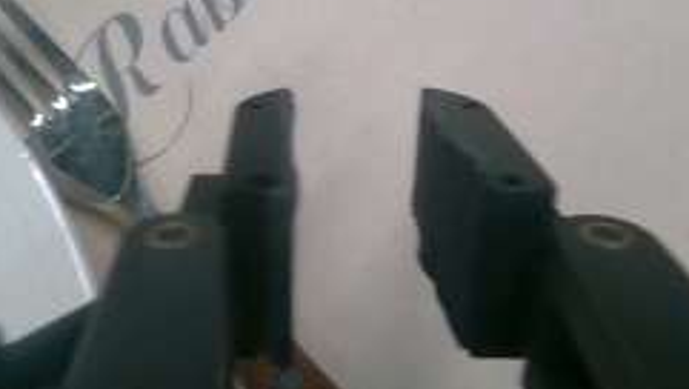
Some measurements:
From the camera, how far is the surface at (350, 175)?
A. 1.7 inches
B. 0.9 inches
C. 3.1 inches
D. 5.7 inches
D.
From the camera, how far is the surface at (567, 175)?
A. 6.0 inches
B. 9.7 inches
A.
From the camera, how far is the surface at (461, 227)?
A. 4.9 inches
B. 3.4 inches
B.
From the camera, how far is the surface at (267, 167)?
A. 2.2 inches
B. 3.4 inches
B.
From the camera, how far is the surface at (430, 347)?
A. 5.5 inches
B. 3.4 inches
A.
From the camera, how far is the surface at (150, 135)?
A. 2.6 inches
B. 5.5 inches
B.
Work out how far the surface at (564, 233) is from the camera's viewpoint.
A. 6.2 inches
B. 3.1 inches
B.
